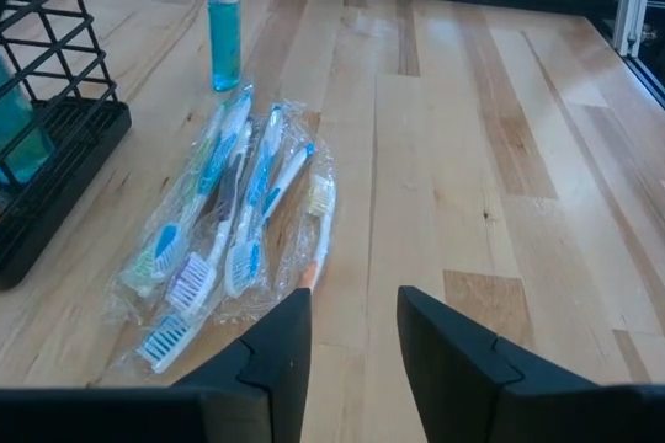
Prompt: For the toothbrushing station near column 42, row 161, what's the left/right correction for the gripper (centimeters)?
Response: 17.3 centimeters left

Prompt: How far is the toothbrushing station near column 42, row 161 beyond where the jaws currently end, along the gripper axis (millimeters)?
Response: Around 132 millimeters

